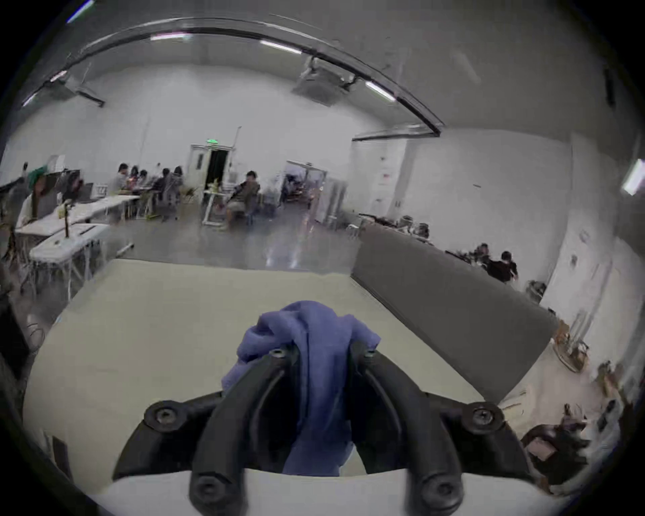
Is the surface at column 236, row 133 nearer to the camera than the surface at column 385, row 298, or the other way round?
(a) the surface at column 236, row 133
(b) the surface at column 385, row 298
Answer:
(b)
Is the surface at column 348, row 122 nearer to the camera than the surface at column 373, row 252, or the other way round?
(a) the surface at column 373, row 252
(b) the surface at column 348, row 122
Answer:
(a)
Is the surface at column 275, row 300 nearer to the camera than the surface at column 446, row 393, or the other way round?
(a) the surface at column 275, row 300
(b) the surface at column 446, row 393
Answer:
(b)
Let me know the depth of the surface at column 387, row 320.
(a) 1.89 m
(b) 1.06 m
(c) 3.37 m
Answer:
(b)
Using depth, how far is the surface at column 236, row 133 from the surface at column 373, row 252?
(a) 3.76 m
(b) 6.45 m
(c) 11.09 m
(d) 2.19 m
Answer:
(b)
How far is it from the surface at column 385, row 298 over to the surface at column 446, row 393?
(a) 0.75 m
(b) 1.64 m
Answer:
(a)
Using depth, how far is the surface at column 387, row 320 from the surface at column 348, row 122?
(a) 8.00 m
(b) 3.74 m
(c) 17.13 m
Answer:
(a)
